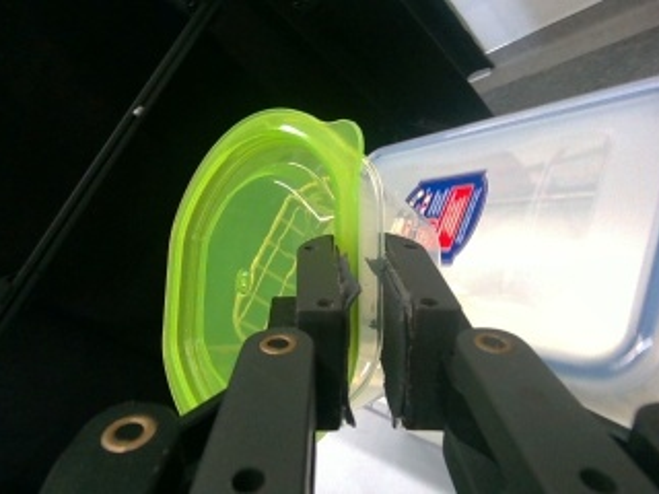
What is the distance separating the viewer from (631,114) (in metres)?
0.174

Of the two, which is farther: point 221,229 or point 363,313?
point 221,229

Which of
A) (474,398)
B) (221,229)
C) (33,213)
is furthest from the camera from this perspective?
(33,213)

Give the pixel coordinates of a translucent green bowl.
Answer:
(264, 256)

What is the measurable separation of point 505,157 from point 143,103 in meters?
1.125

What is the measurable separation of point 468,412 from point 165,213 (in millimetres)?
1228

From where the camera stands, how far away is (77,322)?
1.094 m

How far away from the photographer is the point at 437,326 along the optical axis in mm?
80

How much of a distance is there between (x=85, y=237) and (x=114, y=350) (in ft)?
1.010

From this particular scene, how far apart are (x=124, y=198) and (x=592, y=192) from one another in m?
1.151

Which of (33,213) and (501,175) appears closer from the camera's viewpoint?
(501,175)

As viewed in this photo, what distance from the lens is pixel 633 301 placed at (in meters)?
0.138

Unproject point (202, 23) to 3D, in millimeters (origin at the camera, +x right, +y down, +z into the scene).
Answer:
(-344, -606, 1199)

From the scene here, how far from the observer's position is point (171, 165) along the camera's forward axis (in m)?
1.199

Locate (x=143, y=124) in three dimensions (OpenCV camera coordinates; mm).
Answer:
(-482, -317, 1142)

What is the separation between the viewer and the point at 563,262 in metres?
0.161

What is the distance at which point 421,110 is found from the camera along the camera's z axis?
1446mm

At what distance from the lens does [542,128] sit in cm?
20.2
